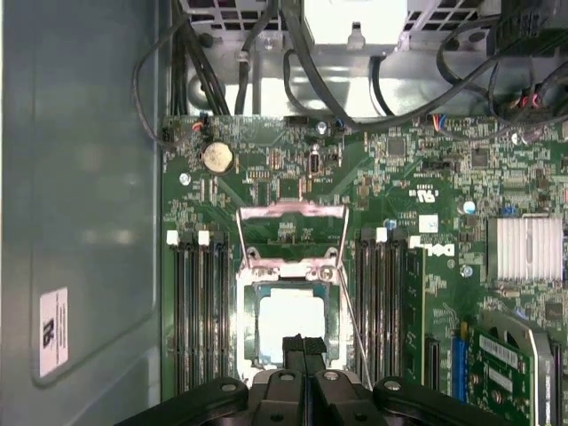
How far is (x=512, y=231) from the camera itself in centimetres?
23.6

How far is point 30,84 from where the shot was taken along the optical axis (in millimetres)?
118

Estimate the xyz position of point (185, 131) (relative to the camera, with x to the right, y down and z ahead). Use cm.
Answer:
(-6.9, -6.0, 24.6)

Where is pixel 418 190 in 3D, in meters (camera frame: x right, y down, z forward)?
(0.094, -0.019, 0.244)

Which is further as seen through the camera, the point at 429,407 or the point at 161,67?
the point at 161,67

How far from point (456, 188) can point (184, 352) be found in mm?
222

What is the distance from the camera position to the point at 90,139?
0.522 ft

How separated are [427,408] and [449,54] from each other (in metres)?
0.253

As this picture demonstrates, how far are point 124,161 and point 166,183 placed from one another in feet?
0.172

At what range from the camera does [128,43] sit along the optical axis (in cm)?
19.7

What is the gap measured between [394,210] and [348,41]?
122 millimetres

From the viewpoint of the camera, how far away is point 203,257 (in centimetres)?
24.1

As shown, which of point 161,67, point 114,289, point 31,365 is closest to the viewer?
point 31,365

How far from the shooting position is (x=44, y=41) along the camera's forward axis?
0.413ft

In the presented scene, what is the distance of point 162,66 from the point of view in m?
0.251

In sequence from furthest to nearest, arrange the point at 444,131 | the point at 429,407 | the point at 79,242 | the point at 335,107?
the point at 444,131
the point at 335,107
the point at 79,242
the point at 429,407

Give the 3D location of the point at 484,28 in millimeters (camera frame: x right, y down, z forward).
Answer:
(143, -134, 247)

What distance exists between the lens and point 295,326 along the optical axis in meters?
0.236

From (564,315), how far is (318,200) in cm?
19.1

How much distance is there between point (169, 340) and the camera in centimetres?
24.4

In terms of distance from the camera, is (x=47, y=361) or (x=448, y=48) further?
(x=448, y=48)

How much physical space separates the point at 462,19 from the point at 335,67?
9.0 centimetres
